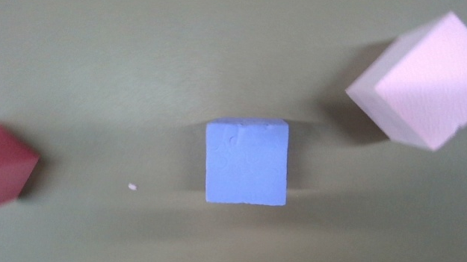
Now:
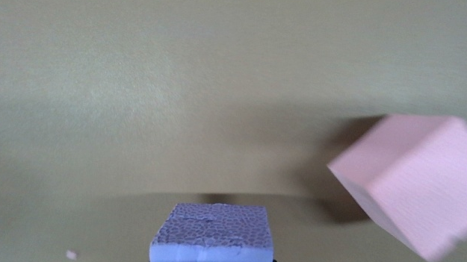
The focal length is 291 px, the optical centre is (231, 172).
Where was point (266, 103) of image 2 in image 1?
[285, 39]
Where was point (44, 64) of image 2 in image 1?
[101, 27]
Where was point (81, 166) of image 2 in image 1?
[135, 110]
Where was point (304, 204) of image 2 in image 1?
[326, 129]
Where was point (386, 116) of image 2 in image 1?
[395, 38]
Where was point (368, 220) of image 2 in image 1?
[384, 139]
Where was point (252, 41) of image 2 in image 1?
out of view
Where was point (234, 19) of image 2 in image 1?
out of view
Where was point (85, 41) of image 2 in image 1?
[132, 4]
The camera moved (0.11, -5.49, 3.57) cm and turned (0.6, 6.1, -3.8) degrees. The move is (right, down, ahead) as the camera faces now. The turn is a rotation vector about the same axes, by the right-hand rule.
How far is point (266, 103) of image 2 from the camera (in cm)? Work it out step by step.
In image 1: (285, 39)
Lens distortion: small
Without the rotation = (285, 39) rotated by (-0.6, -6.1, 3.8) degrees = (262, 47)
Parallax in y = 47 - 103 = -56 px
Pixels from centre = 47 - 172 = -125 px
Depth = (focal length * move down - pixels from centre * move ahead) / parallax = (291 * (-5.49) - (-125) * 3.57) / (-56) = (-1597.59 - (-446.25)) / (-56) = -1151.34 / (-56) = 20.6 cm
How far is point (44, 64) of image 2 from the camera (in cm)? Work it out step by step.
In image 1: (101, 27)
Lens distortion: small
Without the rotation = (101, 27) rotated by (-0.6, -6.1, 3.8) degrees = (73, 13)
Parallax in y = 13 - 64 = -51 px
Pixels from centre = 13 - 172 = -159 px
Depth = (focal length * move down - pixels from centre * move ahead) / parallax = (291 * (-5.49) - (-159) * 3.57) / (-51) = (-1597.59 - (-567.63)) / (-51) = -1029.96 / (-51) = 20.2 cm
